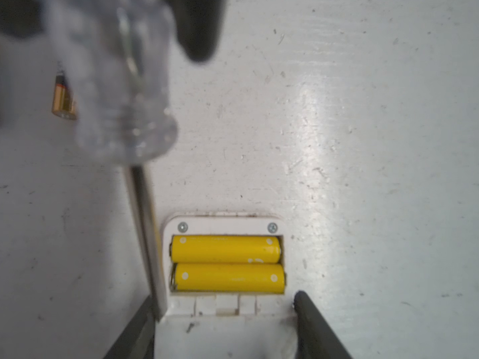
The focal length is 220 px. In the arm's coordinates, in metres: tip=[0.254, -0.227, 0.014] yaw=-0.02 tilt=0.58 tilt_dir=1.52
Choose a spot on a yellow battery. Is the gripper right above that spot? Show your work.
Yellow battery: at (192, 248)
Going straight down, the gripper lands at: (218, 307)
Error right in the image ~ -0.010 m
Error up in the image ~ 0.025 m
Image right, in the arm's axes = (cos(yaw), sin(yaw)) = (cos(-0.02), sin(-0.02)) = (1.000, -0.020)
Image up, in the arm's axes = (-sin(yaw), cos(yaw)) = (0.020, 1.000)
Move = error right * image right + error up * image up = -0.010 * (1.000, -0.020) + 0.025 * (0.020, 1.000) = (-0.009, 0.025) m
Goal = tip + move = (0.254, -0.227) + (-0.009, 0.025) = (0.245, -0.202) m
Length of the move = sqrt((-0.009)**2 + 0.025**2) = 0.027 m
Lined up (within 0.02 m)? 0.027 >= 0.02, so no
